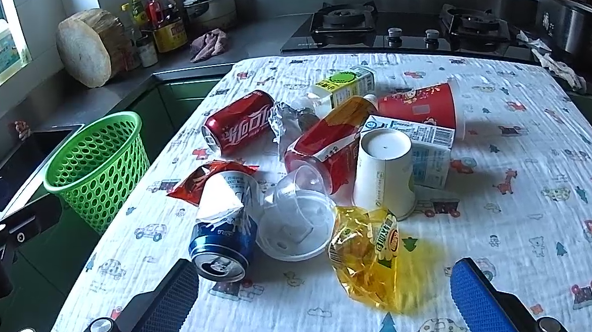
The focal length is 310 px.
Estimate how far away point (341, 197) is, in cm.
37.0
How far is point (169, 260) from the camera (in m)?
0.323
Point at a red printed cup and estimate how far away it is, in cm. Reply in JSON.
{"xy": [433, 105], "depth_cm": 38.2}
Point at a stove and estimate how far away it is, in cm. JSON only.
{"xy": [337, 28], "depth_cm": 89.7}
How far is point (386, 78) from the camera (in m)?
0.594
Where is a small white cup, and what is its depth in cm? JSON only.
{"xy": [385, 151], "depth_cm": 30.2}
